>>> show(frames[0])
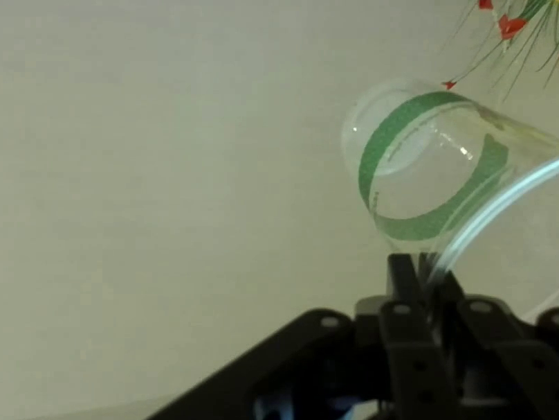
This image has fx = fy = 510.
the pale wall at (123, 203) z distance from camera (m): 0.608
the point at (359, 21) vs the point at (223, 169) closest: point at (359, 21)
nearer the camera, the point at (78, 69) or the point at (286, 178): point at (78, 69)
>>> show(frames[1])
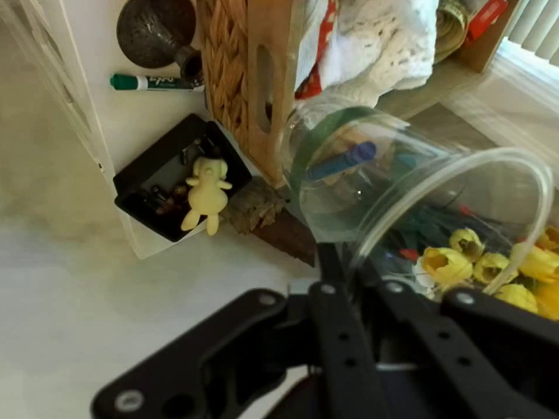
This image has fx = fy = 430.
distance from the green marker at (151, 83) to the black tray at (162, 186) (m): 0.194
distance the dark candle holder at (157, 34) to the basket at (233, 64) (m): 0.169
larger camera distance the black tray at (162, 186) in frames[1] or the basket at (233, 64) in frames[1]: black tray
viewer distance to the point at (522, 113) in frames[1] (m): 0.566
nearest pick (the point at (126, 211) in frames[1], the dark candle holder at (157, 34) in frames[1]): dark candle holder at (157, 34) in frames[1]
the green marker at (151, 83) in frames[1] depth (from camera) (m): 0.513
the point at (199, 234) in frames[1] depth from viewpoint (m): 0.838
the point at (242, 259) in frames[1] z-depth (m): 0.816
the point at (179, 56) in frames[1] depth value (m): 0.449
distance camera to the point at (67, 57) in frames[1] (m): 0.460
